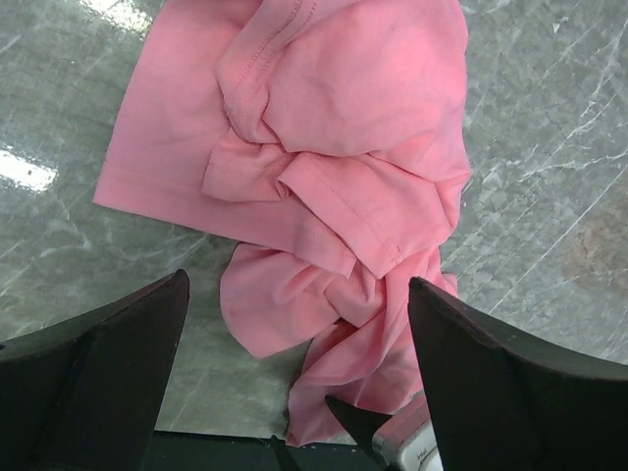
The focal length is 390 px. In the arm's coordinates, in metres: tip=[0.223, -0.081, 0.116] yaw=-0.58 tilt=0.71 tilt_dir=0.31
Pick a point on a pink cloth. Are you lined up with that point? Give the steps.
Pink cloth: pixel (290, 128)
Spot straight below the gripper: (223, 214)
Gap right in the picture ≈ 0.035 m
Gap up in the picture ≈ 0.051 m
Picture right, in the arm's axes = (cos(yaw), sin(yaw)) = (cos(-0.58), sin(-0.58)) = (0.836, -0.548)
Picture up, in the arm's axes = (-sin(yaw), cos(yaw)) = (0.548, 0.836)
Move = gap right * picture right + gap up * picture up = 0.035 * (0.836, -0.548) + 0.051 * (0.548, 0.836) = (0.057, 0.023) m
New position = tip + move = (0.223, -0.081) + (0.057, 0.023) = (0.280, -0.058) m
Distance to move = sqrt(0.057^2 + 0.023^2) = 0.061 m
Lined up (within 0.02 m)? 0.061 >= 0.02, so no
